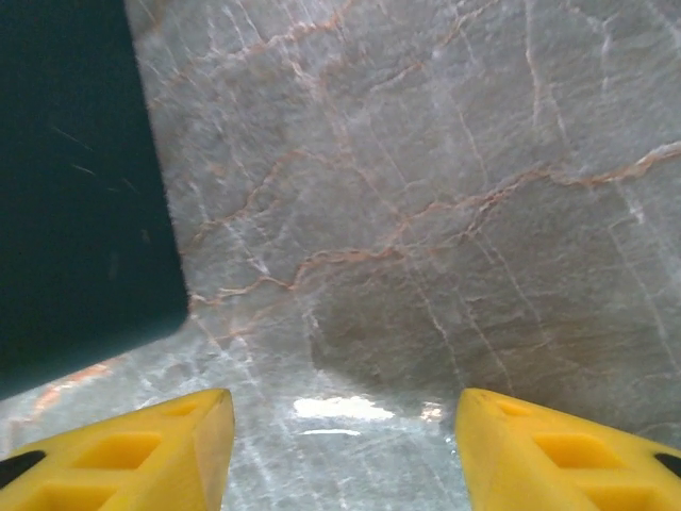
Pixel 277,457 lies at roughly 12 centimetres from the camera.
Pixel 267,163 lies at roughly 11 centimetres from the camera.
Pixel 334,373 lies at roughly 11 centimetres from the camera.
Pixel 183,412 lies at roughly 8 centimetres from the camera.
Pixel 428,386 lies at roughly 10 centimetres from the camera.
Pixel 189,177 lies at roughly 12 centimetres from the camera.
